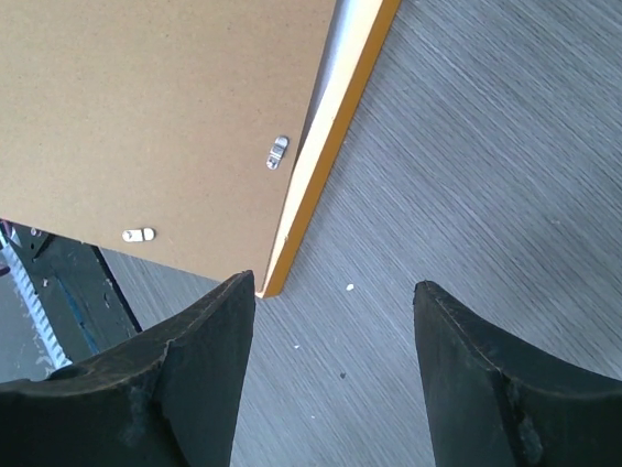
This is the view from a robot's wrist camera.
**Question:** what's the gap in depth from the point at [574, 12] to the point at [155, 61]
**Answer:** Roughly 2.5 inches.

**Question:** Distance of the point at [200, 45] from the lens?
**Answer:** That's 11.9 inches.

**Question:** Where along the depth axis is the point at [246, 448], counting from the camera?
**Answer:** Close to 14.4 inches.

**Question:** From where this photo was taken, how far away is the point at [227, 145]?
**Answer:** 12.6 inches, roughly.

